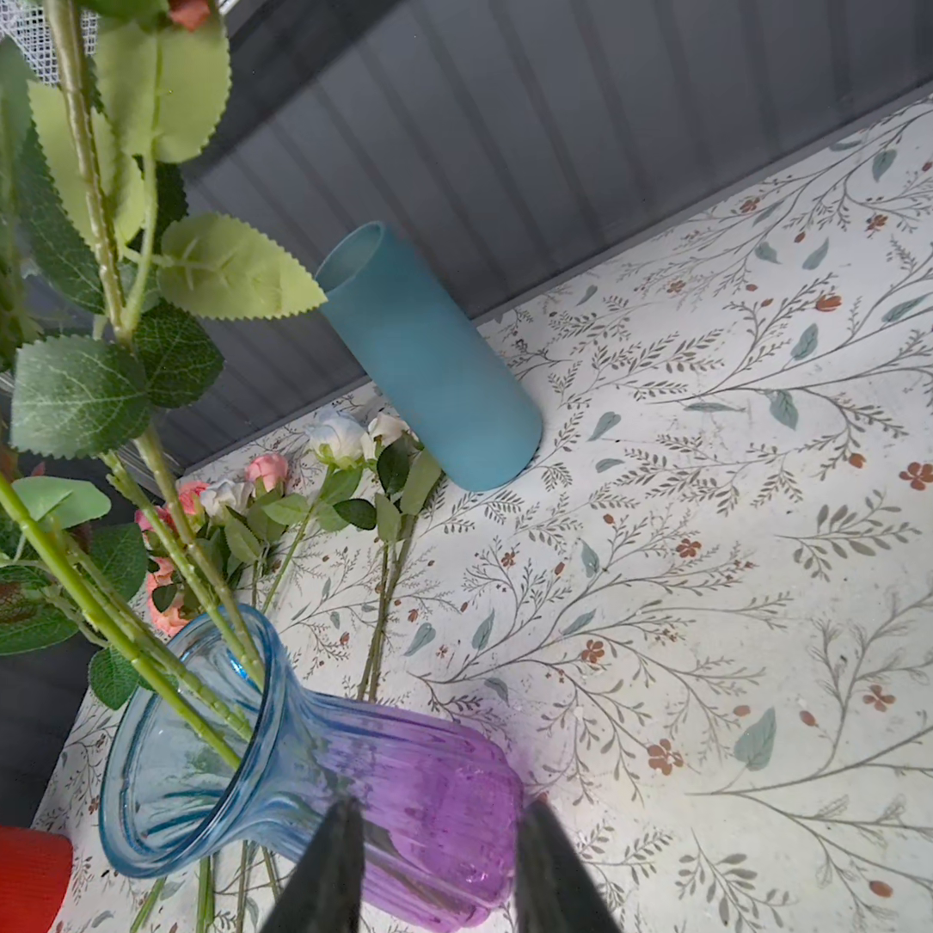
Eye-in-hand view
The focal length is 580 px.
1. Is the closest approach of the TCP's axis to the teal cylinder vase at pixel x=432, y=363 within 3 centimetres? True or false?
true
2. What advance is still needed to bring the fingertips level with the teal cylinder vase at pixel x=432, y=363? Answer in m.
Roughly 0.359 metres.
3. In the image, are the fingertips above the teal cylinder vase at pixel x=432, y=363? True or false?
False.
